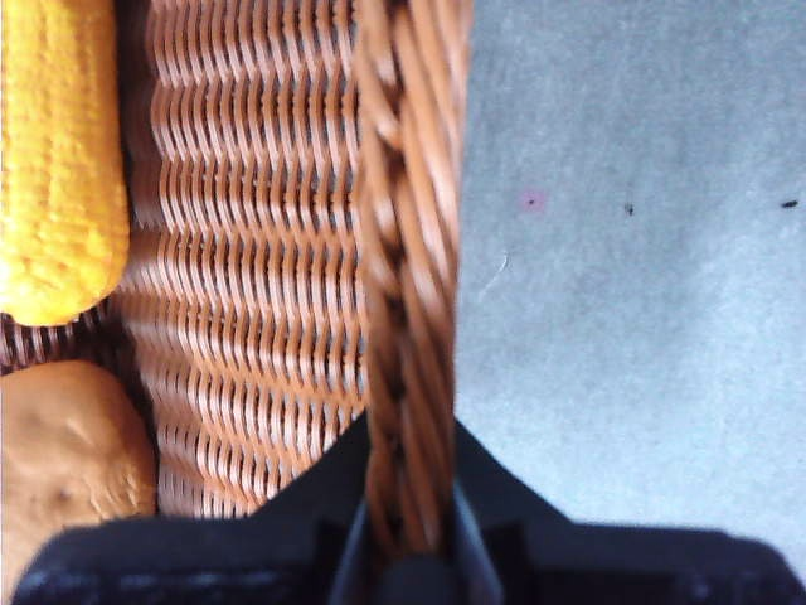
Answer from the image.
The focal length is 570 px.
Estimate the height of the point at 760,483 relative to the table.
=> 0.0 centimeters
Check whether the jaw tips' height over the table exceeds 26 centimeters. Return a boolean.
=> False
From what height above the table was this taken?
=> 23.8 centimeters
